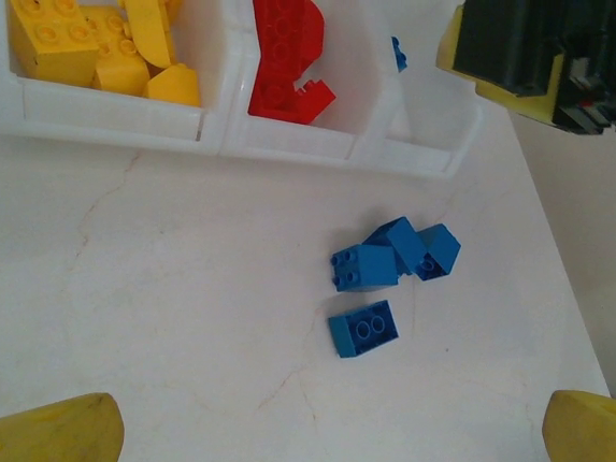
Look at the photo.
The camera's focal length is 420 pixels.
the yellow brick @ x=55, y=47 camera depth (centimeters)	22
lateral correction for the blue lego @ x=360, y=330	right
TCP to the blue lego @ x=360, y=330 along tool axis (centimeters)	20
lateral gap to the yellow brick @ x=55, y=47 (centimeters; count left as positive)	14
